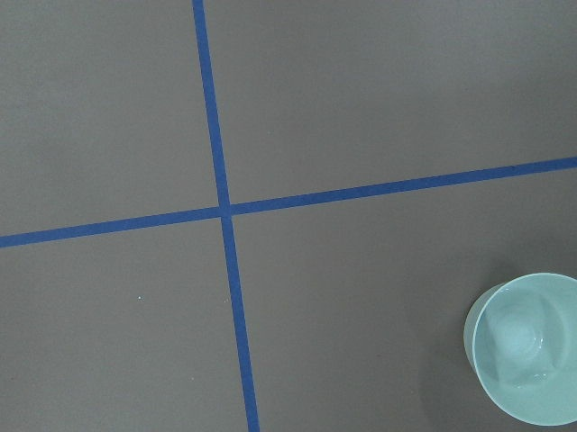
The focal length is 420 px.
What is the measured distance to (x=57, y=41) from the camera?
0.399 m

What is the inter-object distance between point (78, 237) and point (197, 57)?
0.203 m

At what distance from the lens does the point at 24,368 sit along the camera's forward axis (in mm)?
380

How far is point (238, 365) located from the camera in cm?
38.1

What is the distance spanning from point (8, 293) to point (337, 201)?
31.6 centimetres

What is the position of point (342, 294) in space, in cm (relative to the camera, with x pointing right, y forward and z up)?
(4.9, 38.5, -7.1)

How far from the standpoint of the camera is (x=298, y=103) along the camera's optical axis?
396 mm

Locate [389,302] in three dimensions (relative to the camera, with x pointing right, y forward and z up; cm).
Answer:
(9.2, 38.5, -7.8)

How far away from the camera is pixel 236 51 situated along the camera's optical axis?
0.399 m

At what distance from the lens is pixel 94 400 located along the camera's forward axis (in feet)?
1.241

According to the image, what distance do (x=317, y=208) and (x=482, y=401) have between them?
23.1 centimetres

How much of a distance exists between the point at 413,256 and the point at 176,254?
8.63 inches

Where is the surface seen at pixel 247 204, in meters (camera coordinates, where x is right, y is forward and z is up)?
(-0.038, 0.390, 0.012)

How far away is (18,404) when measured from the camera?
0.378m

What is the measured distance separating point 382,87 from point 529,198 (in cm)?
17.3

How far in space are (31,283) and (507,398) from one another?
44.1 cm

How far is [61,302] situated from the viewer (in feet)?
1.259

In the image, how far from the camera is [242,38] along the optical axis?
0.400 metres
